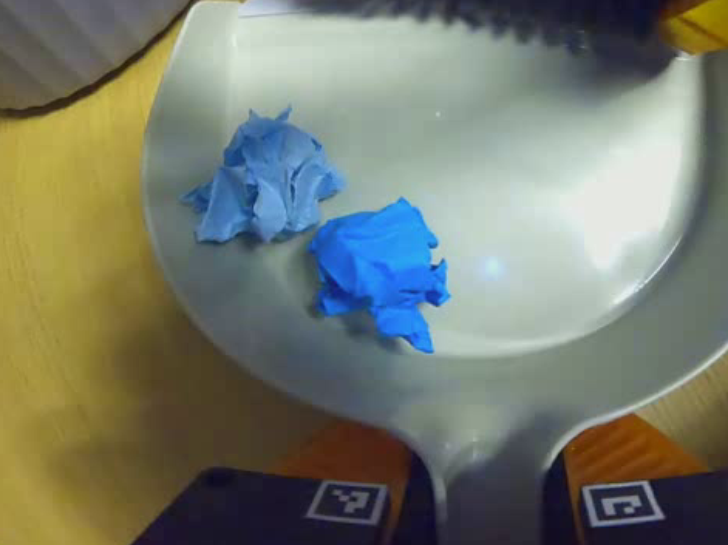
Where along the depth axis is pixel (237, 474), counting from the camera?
about 3.5 inches
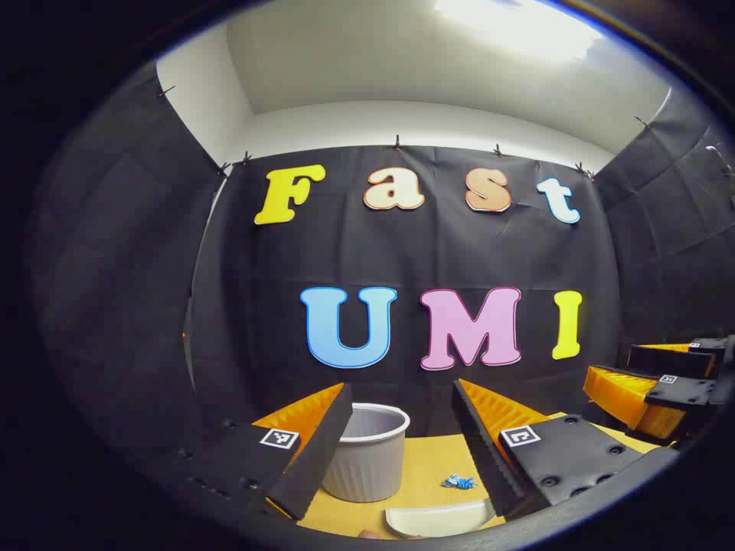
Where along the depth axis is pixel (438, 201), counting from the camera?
about 30.9 inches
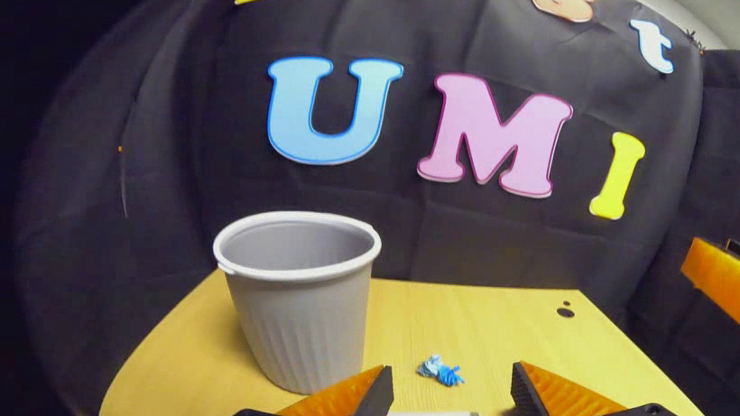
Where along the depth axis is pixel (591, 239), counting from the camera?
about 22.3 inches
